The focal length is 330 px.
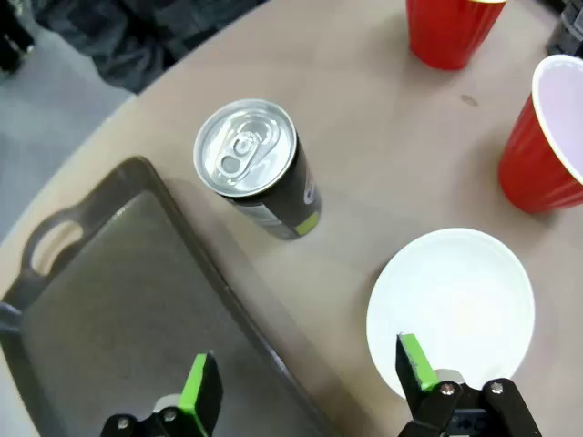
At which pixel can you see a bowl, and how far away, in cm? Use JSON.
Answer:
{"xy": [455, 310], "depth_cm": 22.1}

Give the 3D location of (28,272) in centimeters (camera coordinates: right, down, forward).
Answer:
(-25.0, 4.6, 25.3)

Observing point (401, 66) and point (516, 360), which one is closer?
point (516, 360)

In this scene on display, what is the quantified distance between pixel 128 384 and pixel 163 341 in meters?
0.051

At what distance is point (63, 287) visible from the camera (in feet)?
0.804

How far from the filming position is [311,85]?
0.894 feet

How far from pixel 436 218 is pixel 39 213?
0.365 m

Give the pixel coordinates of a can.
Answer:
[256, 167]

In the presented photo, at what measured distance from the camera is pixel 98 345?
0.231 metres

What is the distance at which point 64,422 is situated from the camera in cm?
22.3

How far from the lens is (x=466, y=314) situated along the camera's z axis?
0.718ft

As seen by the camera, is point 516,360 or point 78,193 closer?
point 516,360

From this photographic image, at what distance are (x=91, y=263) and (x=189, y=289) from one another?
3.70 inches

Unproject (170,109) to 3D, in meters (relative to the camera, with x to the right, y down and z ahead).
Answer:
(-0.103, -0.105, 0.275)

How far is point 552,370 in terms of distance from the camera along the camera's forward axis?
0.684ft

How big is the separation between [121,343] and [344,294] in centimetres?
18.0

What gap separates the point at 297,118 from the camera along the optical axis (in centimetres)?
26.6

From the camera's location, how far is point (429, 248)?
8.62 inches
